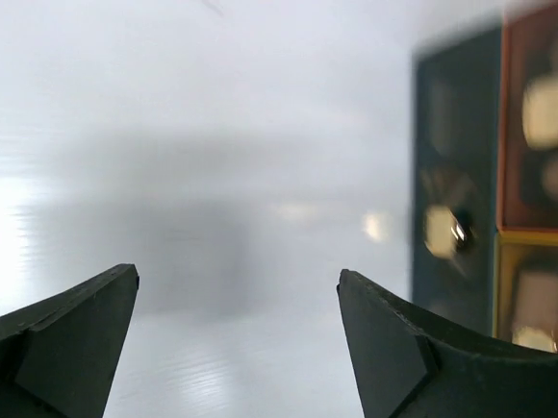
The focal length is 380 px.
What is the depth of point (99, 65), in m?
0.24
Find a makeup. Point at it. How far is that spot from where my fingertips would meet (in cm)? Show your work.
Where the fingertips would meet: pixel (234, 276), depth ≈ 14.9 cm
Makeup: pixel (541, 110), depth ≈ 26.5 cm
Forward = object depth − fingertip depth = 26.5 − 14.9 = 11.6 cm
Right of the fingertips ≈ 21.2 cm
Down from the fingertips ≈ -10.4 cm
Straight-line distance = √(forward² + right² + down²) = √(11.6² + 21.2² + (-10.4)²) = 26.3 cm
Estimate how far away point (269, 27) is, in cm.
29.4
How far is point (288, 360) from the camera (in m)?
0.32
